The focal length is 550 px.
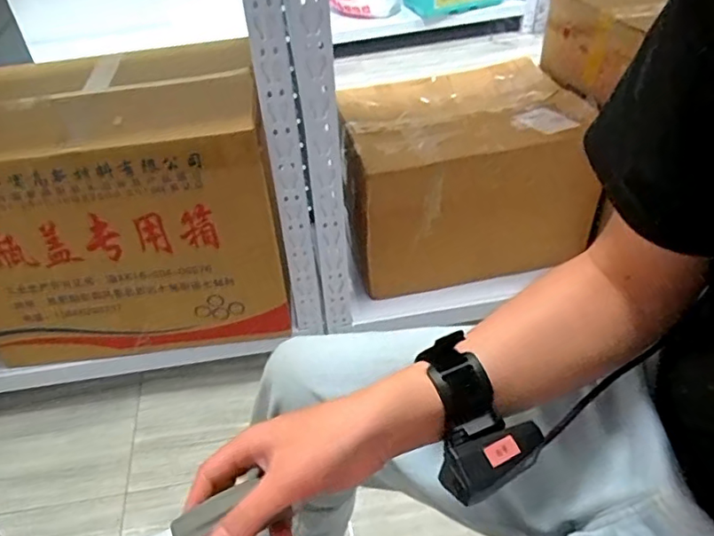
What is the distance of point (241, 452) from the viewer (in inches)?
14.20

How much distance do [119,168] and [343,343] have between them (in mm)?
494

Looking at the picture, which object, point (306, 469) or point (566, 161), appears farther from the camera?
point (566, 161)

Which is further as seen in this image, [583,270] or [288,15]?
[288,15]

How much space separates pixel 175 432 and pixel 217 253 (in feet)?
1.409

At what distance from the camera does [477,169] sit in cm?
103.3

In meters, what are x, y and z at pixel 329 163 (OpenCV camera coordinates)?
(-0.044, -0.163, 0.861)

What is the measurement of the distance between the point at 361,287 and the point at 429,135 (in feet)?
1.087

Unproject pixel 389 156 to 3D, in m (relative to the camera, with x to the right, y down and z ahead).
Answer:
(0.060, -0.206, 1.032)

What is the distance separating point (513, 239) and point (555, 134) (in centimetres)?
22.9

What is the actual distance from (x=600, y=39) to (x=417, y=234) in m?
0.501

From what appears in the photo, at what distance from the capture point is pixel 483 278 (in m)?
1.203

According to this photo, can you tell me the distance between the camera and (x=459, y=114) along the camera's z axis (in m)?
1.158

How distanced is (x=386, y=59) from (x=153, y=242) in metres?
2.006

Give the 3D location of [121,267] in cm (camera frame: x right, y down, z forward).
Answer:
(-42.6, -0.1, 96.9)

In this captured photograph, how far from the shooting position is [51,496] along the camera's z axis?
3.418 ft

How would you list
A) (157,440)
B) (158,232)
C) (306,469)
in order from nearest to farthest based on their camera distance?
(306,469) → (158,232) → (157,440)

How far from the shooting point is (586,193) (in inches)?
44.48

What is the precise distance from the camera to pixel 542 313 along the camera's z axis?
403 millimetres

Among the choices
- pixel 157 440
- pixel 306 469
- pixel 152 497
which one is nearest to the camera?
pixel 306 469

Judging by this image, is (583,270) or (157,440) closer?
(583,270)

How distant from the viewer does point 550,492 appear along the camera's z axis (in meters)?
0.468

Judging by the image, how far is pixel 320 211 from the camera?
0.932m
